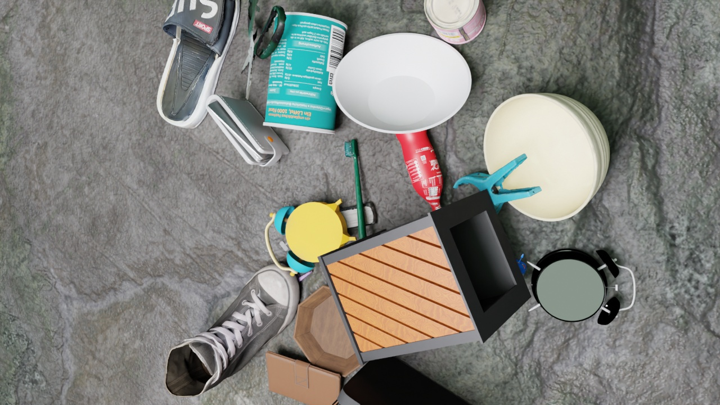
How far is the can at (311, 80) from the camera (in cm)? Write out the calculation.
Edges: (313, 13), (298, 130)
True size across the view ≈ 16.0 cm
Apparent size = √((313 - 298)² + (130 - 13)²) = 118 px
Focal length ≈ 520 px
Distance from the camera = focal length × true size / apparent size = 520 × 16.0 / 118 = 70.5 cm
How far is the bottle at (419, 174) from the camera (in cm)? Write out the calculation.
Edges: (411, 132), (436, 209)
True size across the view ≈ 10.8 cm
Apparent size = √((436 - 411)² + (209 - 132)²) = 81 px
Distance from the camera = focal length × true size / apparent size = 520 × 10.8 / 81 = 69.3 cm
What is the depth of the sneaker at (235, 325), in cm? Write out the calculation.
Edges: (170, 392), (295, 278)
True size across the view ≈ 24.9 cm
Apparent size = √((295 - 170)² + (392 - 278)²) = 169 px
Distance from the camera = focal length × true size / apparent size = 520 × 24.9 / 169 = 76.6 cm
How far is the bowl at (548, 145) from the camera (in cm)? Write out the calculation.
Edges: (545, 93), (545, 221)
True size across the view ≈ 15.0 cm
Apparent size = 221 - 93 = 128 px
Distance from the camera = focal length × true size / apparent size = 520 × 15.0 / 128 = 60.9 cm
